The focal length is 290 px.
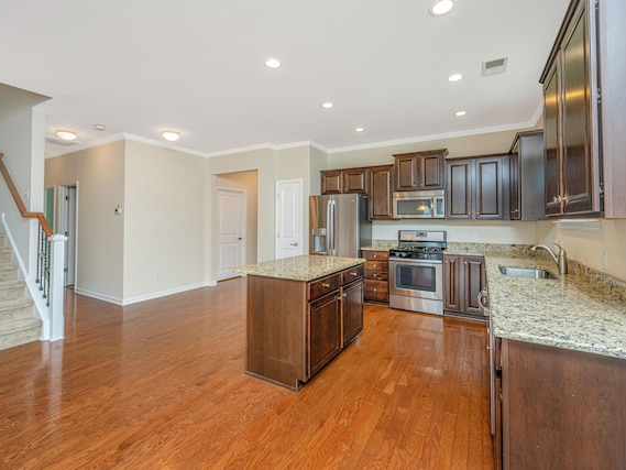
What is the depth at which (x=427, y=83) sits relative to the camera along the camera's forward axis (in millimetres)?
3082

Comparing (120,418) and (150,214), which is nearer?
(120,418)

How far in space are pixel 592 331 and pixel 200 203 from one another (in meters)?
6.04

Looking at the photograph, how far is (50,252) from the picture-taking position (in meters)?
3.46

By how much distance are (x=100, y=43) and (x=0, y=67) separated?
1294 millimetres

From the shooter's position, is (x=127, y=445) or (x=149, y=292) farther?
(x=149, y=292)

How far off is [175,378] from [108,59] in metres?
2.91

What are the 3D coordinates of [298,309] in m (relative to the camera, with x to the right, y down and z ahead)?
(-0.12, 0.61, 2.38)

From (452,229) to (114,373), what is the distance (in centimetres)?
479

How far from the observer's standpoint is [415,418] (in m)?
2.04

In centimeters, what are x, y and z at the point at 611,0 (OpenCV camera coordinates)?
(113, -89, 113)

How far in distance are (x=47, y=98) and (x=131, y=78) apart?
4.79ft

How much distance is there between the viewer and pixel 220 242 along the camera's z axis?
689cm

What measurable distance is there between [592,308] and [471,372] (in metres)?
1.41

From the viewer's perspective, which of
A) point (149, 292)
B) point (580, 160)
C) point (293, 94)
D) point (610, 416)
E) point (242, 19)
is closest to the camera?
point (610, 416)

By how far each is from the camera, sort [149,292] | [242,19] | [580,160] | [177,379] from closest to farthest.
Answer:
[580,160] < [242,19] < [177,379] < [149,292]

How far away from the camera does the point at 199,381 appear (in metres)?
2.50

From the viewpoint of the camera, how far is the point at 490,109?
3.82 meters

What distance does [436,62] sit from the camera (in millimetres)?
2696

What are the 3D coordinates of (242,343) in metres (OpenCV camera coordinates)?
(-0.80, 1.22, 3.28)

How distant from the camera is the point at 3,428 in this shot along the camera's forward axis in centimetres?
189

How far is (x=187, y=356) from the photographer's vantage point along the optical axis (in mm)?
2968

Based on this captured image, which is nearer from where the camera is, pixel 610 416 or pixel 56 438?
pixel 610 416
